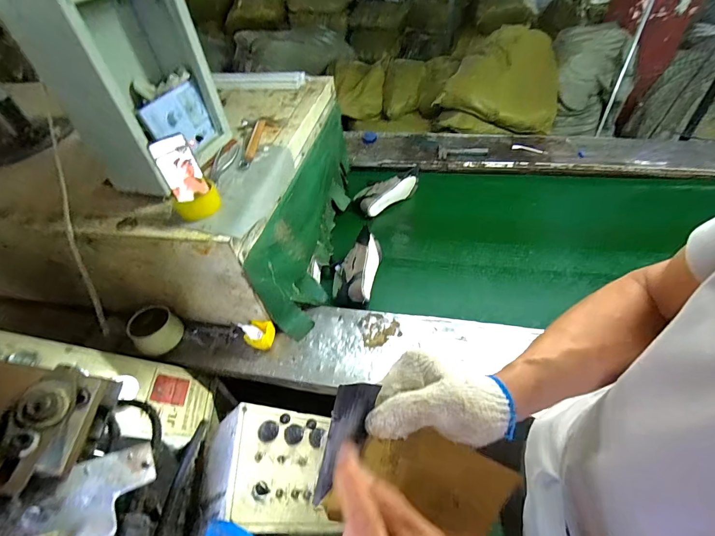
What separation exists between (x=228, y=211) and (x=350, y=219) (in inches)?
23.96

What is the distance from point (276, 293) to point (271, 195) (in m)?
0.25

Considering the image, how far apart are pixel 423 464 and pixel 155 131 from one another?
887 millimetres

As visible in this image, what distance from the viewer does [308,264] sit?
3.495ft

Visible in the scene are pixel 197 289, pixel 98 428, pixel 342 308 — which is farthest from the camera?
pixel 342 308

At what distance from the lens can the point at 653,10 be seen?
1783mm

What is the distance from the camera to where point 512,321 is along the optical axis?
1.05 m

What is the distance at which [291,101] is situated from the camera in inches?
46.13

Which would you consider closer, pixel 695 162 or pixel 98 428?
pixel 98 428

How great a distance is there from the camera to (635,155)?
4.507 feet

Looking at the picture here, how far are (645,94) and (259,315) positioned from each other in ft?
7.90

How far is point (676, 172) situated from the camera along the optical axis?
1.30 meters

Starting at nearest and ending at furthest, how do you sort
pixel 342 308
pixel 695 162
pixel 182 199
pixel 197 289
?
pixel 182 199 < pixel 197 289 < pixel 342 308 < pixel 695 162

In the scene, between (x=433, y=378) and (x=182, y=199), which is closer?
(x=433, y=378)

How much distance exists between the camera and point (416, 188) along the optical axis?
146.8 centimetres

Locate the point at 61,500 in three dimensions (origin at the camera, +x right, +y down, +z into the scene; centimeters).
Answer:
(-31.5, 24.8, 37.9)

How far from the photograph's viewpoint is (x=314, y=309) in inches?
39.76

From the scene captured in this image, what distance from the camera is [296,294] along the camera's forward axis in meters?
0.98

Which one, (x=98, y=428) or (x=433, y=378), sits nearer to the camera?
(x=433, y=378)

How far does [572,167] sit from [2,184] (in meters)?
1.86

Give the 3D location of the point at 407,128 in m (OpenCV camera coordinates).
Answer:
(0.332, -0.917, 2.340)

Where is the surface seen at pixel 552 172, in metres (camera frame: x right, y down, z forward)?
(0.760, -0.374, 1.387)

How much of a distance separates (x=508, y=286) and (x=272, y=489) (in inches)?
32.90
